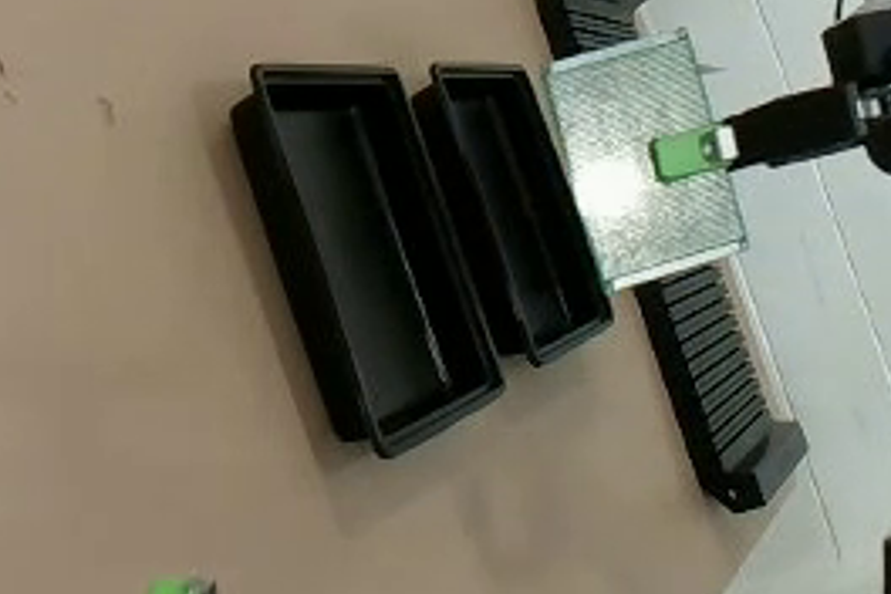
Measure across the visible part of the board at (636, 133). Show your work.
Physical size ≈ 11.6 cm
Edge pixels: (612, 49), (676, 273)
Size in pixels = sqrt((676 - 612)^2 + (273 - 49)^2) = 233 px
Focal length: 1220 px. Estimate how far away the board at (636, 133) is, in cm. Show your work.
Depth = focal length * physical size / size in pixels = 1220 * 11.6 / 233 = 60.7 cm
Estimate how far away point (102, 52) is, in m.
0.492
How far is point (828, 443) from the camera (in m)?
2.155
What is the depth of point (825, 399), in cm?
215.5
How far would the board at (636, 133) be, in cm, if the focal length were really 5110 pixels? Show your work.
Depth = focal length * physical size / size in pixels = 5110 * 11.6 / 233 = 254.4 cm
